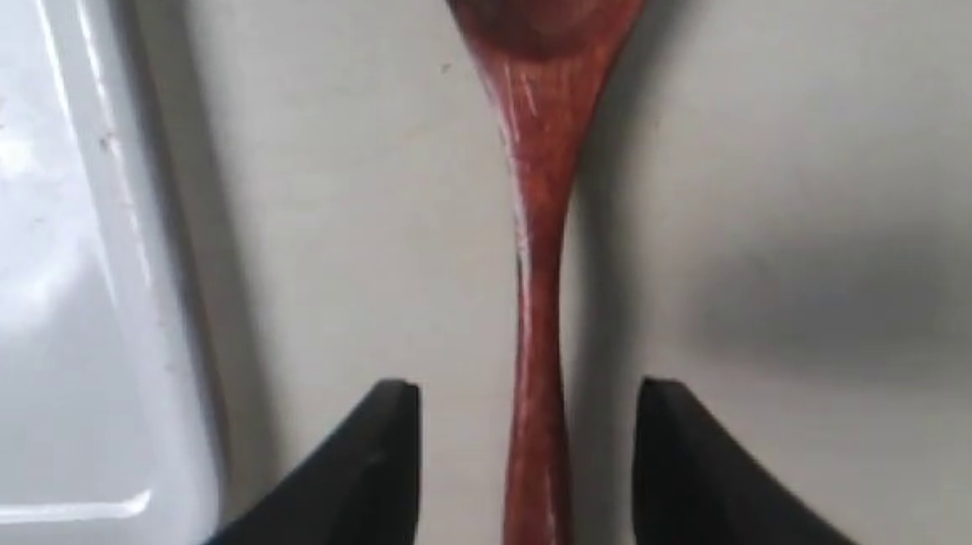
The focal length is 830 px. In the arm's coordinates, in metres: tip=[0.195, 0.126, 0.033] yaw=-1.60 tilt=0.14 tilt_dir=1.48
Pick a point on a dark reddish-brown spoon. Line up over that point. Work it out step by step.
Dark reddish-brown spoon: at (541, 186)
Going straight down, the gripper lands at: (553, 342)
Error right in the picture: about -0.004 m
Error up in the picture: about 0.027 m
Picture right, in the arm's axes = (cos(yaw), sin(yaw)) = (cos(-1.60), sin(-1.60)) = (-0.029, -1.000)
Picture up, in the arm's axes = (-sin(yaw), cos(yaw)) = (1.000, -0.029)
Move = error right * picture right + error up * picture up = -0.004 * (-0.029, -1.000) + 0.027 * (1.000, -0.029) = (0.027, 0.003) m
Target = tip + move = (0.195, 0.126) + (0.027, 0.003) = (0.222, 0.129) m
Distance to move = sqrt(0.027^2 + 0.003^2) = 0.027 m
Lined up before moving (within 0.02 m)? 0.027 >= 0.02, so no
